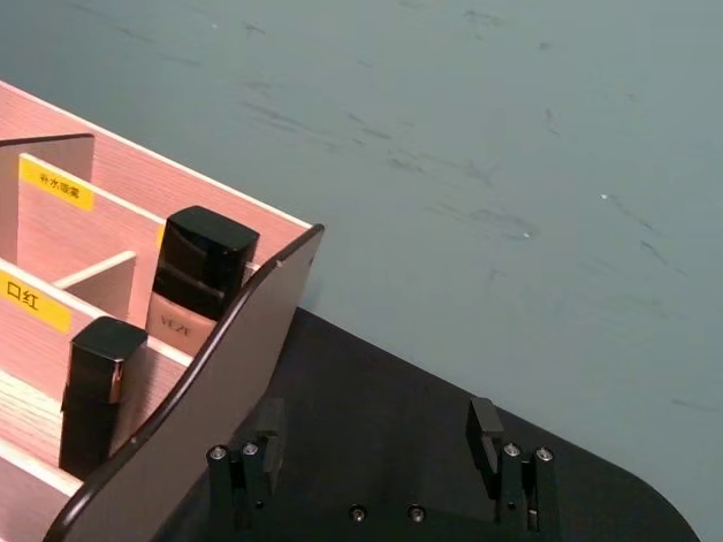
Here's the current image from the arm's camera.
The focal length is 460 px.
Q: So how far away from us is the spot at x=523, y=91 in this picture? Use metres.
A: 0.339 m
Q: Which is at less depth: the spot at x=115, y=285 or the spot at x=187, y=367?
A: The spot at x=187, y=367
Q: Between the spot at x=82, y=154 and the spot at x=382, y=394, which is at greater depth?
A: The spot at x=382, y=394
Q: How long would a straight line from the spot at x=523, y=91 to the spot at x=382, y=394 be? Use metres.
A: 0.261 m
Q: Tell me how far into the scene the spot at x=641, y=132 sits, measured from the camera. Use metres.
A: 0.328 m
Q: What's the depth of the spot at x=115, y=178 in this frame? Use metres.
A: 0.299 m
